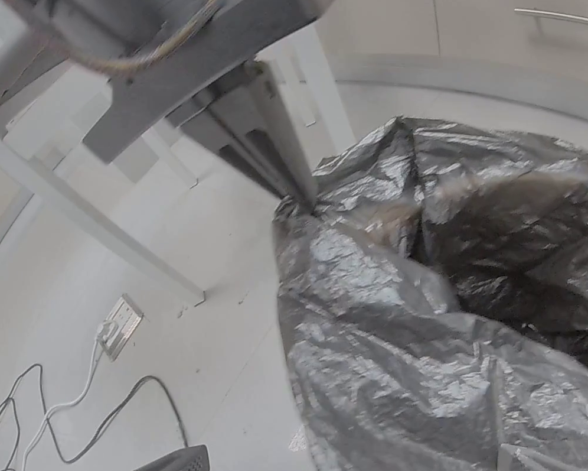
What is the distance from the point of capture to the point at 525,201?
0.145 meters

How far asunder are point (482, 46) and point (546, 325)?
55.0cm

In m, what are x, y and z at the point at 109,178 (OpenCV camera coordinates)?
(-0.739, -0.249, 1.171)

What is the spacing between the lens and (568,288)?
0.153m

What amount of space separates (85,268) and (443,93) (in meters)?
1.062

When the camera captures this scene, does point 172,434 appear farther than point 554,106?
No

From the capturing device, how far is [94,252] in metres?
0.856

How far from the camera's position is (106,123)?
11.8 centimetres

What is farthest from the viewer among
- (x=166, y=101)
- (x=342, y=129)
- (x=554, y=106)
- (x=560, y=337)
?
(x=554, y=106)

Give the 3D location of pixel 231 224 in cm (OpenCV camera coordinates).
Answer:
(-12.6, -2.3, 63.1)

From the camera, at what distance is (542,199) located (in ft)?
0.459

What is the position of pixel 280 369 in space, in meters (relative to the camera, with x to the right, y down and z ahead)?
(-0.023, 0.182, 0.397)

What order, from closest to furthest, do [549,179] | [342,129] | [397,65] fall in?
[549,179]
[342,129]
[397,65]

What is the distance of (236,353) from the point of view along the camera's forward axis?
1.448 feet

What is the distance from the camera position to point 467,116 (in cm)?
57.7

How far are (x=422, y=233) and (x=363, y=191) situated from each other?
1.70 inches

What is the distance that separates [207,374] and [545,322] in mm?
449

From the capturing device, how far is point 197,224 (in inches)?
26.98

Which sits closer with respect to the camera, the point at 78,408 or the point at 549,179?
the point at 549,179

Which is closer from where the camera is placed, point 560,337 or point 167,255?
point 560,337

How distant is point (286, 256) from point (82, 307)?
0.826 meters

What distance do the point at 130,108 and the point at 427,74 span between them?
2.445 feet

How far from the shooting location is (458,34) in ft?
1.626
